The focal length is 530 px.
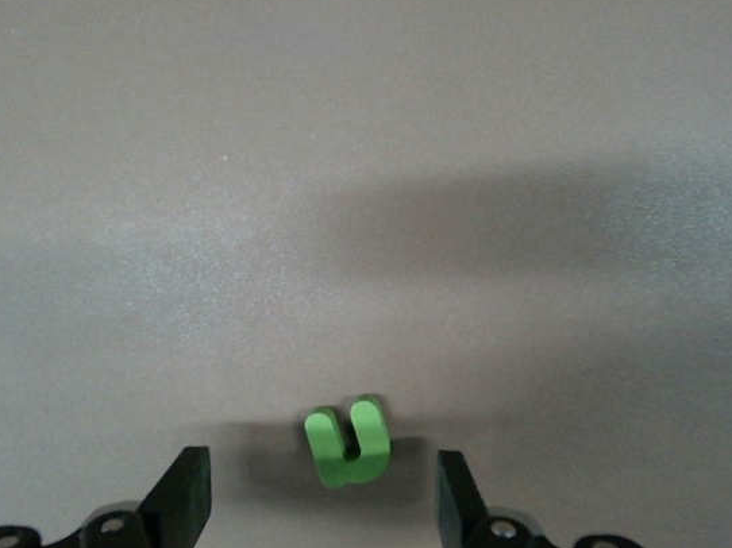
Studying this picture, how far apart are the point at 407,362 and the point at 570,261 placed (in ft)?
0.187

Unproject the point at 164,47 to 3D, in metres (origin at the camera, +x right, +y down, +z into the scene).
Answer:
(-0.062, -0.070, 0.161)

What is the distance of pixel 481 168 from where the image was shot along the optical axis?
156 millimetres

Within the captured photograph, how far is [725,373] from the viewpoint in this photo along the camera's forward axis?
153 millimetres

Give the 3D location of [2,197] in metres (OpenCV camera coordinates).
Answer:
(-0.119, -0.025, 0.167)

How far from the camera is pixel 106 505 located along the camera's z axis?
0.170m

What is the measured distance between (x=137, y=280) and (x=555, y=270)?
0.425 ft

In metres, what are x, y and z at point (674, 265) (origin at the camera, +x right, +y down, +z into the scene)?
(0.090, -0.002, 0.153)

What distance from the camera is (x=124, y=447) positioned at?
16.9cm

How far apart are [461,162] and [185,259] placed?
90 mm

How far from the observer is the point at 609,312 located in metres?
0.155

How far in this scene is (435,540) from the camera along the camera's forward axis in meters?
0.163

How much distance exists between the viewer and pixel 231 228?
0.533 ft

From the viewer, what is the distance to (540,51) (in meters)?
0.153

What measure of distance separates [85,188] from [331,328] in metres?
0.091

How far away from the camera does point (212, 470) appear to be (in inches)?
6.59

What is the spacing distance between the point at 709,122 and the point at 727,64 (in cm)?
1.6

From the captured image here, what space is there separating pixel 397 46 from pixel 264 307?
8.8 cm
